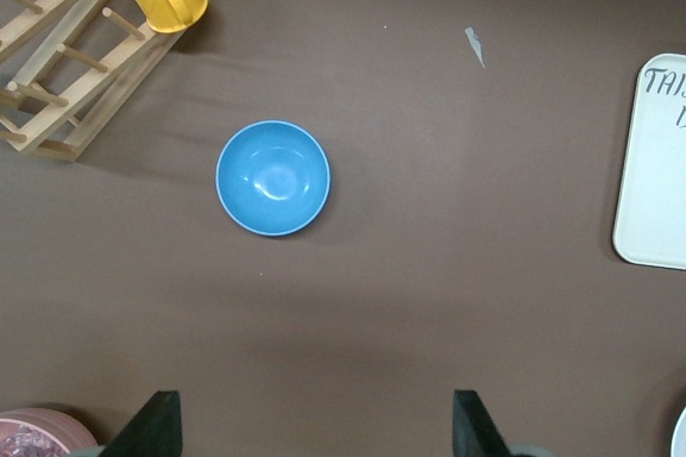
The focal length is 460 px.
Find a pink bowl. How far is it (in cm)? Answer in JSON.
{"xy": [23, 434], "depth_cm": 56.5}
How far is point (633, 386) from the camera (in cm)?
59.6
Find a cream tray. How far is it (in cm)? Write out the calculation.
Position in the image: (674, 173)
Edges: (668, 54), (668, 267)
Size in the image = 267 − 54 = 213 px
Real size ≈ 26.8 cm
Depth = focal length × real size ÷ size in the image = 460 × 26.8 ÷ 213 = 57.9 cm
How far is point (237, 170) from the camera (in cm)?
55.9
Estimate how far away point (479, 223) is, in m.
0.59
